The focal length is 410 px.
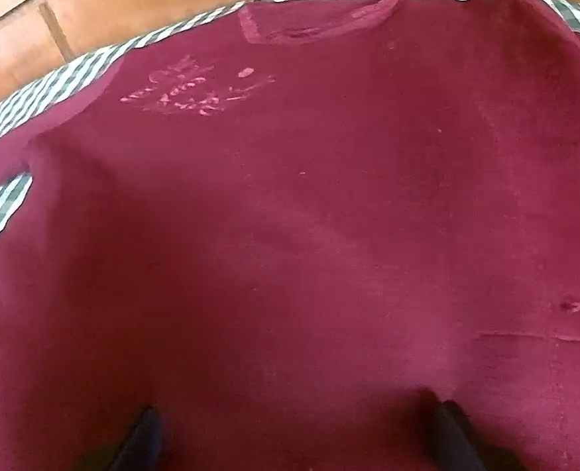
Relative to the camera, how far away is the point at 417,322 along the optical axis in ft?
0.42

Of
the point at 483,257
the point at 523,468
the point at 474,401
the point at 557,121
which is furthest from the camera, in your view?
the point at 557,121

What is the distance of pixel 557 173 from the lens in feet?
0.51

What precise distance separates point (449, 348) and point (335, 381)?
3.7 cm

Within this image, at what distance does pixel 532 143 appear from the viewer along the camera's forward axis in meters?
0.17

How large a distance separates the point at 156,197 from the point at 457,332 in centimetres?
15.2

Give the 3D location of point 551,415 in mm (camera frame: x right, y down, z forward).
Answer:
(76, 48, 95)

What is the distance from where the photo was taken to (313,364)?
12.5cm

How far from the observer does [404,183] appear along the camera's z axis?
17.0 centimetres

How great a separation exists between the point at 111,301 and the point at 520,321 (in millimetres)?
156

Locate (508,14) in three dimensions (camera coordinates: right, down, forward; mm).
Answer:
(178, -196, 280)

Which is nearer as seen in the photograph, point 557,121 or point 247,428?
point 247,428

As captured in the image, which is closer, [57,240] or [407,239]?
[407,239]

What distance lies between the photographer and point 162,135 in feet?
0.79

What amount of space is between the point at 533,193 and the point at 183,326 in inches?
5.89

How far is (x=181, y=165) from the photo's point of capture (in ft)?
0.70

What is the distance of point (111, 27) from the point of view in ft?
1.81

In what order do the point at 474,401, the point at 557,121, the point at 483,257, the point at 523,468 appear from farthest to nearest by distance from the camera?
the point at 557,121, the point at 483,257, the point at 474,401, the point at 523,468

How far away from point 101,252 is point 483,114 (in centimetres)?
20.2

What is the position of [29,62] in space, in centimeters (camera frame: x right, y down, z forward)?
(-45.9, -33.6, 59.8)

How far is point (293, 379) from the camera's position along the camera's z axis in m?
0.12

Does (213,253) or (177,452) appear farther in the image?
(213,253)

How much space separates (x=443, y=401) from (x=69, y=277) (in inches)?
6.65
